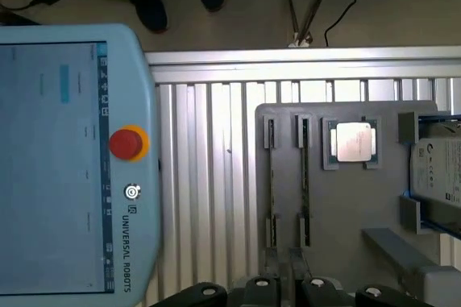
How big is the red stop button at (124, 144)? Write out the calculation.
True size ~ 3.0 cm
Opposite edges: (109, 144), (142, 144)
Size in pixels = 142 - 109 = 33 px
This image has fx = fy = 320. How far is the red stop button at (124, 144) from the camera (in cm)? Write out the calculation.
Depth = focal length * true size / size in pixels = 320 * 3.0 / 33 = 29.1 cm
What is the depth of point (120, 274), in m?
0.323
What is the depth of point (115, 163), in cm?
32.2
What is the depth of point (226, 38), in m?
1.198
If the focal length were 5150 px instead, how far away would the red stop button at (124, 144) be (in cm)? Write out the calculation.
Depth = focal length * true size / size in pixels = 5150 * 3.0 / 33 = 468.2 cm
